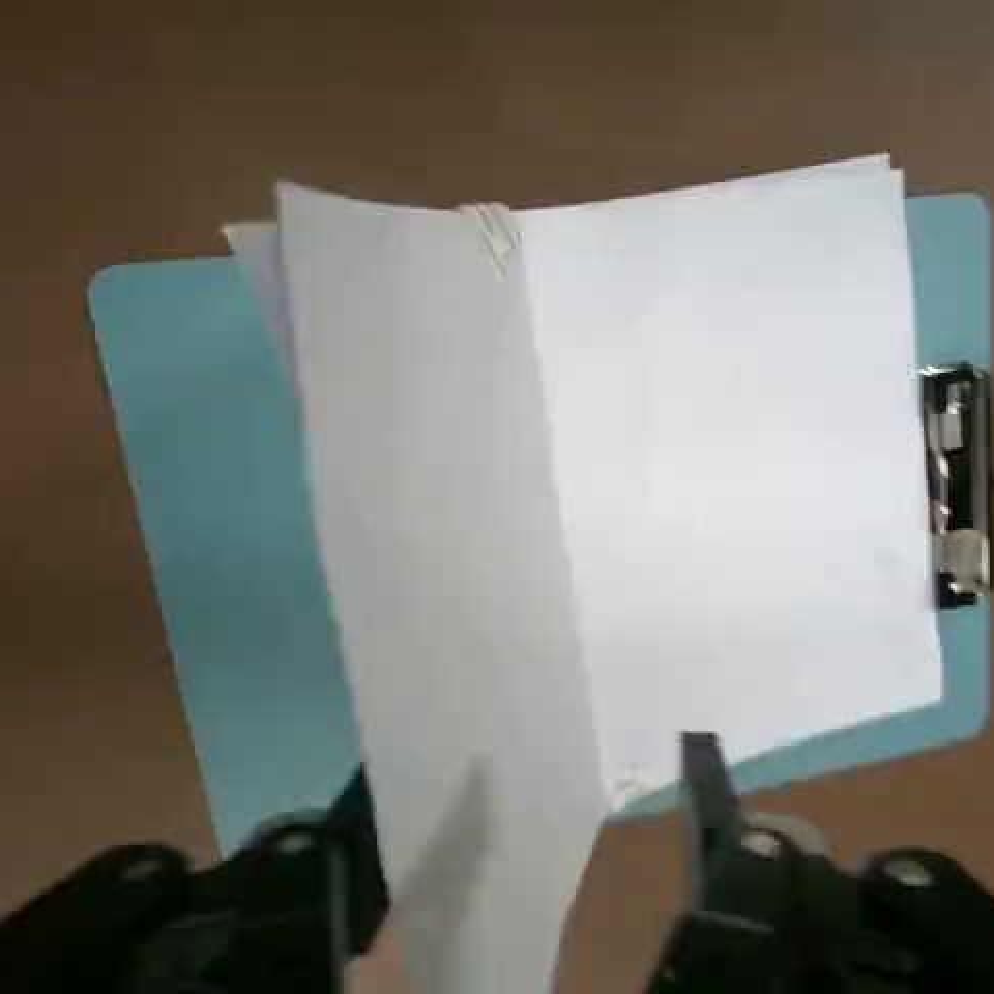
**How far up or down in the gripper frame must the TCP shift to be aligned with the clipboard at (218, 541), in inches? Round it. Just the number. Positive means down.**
-1

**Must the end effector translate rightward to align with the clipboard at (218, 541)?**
No.

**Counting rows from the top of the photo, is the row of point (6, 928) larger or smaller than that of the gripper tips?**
Larger.

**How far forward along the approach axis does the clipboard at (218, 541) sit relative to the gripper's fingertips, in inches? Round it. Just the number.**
4

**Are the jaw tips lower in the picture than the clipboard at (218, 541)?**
Yes.

